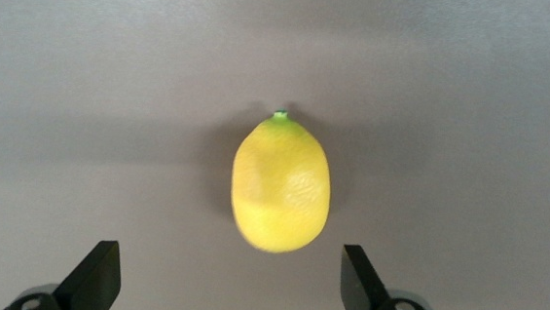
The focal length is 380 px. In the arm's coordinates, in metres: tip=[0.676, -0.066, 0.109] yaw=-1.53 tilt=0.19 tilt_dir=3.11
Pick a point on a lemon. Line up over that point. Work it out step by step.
Lemon: at (281, 174)
Spot straight below the gripper: (239, 194)
Offset right in the picture ≈ 0.026 m
Offset up in the picture ≈ 0.014 m
Picture right, in the arm's axes = (cos(yaw), sin(yaw)) = (cos(-1.53), sin(-1.53)) = (0.041, -0.999)
Picture up, in the arm's axes = (-sin(yaw), cos(yaw)) = (0.999, 0.041)
Move = offset right × picture right + offset up × picture up = 0.026 × (0.041, -0.999) + 0.014 × (0.999, 0.041) = (0.015, -0.025) m
Target = tip + move = (0.676, -0.066) + (0.015, -0.025) = (0.691, -0.091) m
Length of the move = √(0.015² + (-0.025)²) = 0.029 m
Lined up to begin with (within 0.02 m)? 0.029 ≥ 0.02, so no
